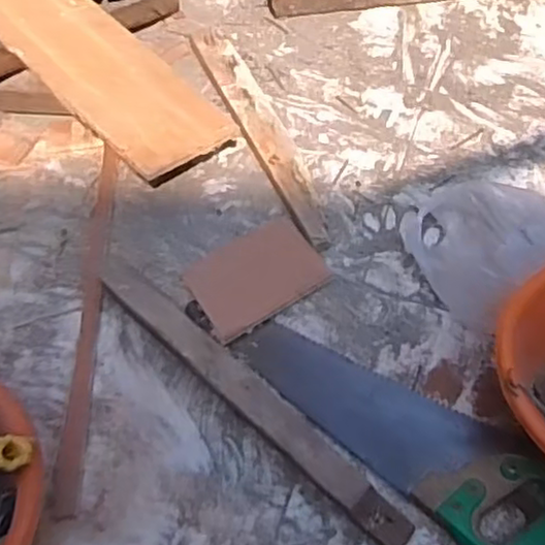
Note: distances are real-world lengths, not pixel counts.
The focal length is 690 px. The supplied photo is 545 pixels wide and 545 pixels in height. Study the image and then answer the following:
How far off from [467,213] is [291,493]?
1.366 feet

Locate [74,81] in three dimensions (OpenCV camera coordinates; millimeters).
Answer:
(-261, -268, 994)

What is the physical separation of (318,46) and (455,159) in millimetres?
337

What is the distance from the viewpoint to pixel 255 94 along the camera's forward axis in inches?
42.08

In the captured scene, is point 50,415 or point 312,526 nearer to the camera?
point 312,526

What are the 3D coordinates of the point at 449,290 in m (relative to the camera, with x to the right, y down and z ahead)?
(0.221, 0.022, 0.842)

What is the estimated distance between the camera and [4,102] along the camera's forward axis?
3.603 ft

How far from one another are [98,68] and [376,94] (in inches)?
16.38

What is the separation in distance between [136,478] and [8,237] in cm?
38.0

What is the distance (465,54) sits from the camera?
112.9cm

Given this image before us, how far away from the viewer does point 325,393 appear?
2.727 ft

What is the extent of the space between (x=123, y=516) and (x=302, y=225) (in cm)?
38.1

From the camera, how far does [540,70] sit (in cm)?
109.4

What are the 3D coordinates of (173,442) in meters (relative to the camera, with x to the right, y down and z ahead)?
(-0.098, 0.179, 0.833)

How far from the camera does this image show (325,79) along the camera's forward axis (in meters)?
1.13

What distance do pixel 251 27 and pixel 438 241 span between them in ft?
1.78

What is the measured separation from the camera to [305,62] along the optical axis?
1.15 m

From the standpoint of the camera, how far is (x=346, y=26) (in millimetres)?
1191

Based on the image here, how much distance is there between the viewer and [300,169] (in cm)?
97.9
